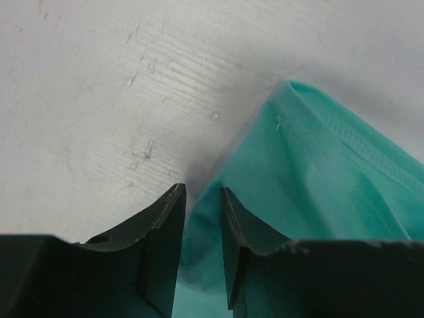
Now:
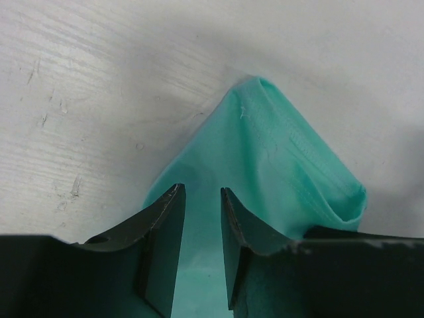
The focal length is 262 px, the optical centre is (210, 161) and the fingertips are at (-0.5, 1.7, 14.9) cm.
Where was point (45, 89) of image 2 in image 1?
[139, 50]
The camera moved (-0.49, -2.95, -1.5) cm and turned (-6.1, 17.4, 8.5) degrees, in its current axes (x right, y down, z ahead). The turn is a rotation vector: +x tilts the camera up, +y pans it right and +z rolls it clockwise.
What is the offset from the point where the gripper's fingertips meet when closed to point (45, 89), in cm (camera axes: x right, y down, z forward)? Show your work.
In image 1: (139, 50)
Lens distortion: small
With the camera's turn undone = (139, 50) rotated by (6.1, -17.4, -8.5) degrees = (12, 15)
Shift in y = 15 - 89 = -74 px
Pixels from centre = 15 - 161 = -146 px
Depth = (focal length * move down - pixels from centre * move ahead) / shift = (262 * (-2.95) - (-146) * (-1.5)) / (-74) = (-772.9 - 219) / (-74) = -991.9 / (-74) = 13.4 cm
Right of the camera: about -8.6 cm
Down from the camera: about -3.8 cm
Offset = (right, down, depth) - fingertips = (-8.6, -3.8, 13.4) - (-0.5, 1.7, 14.9) = (-8.1, -5.5, -1.5) cm
Between the fingers? no
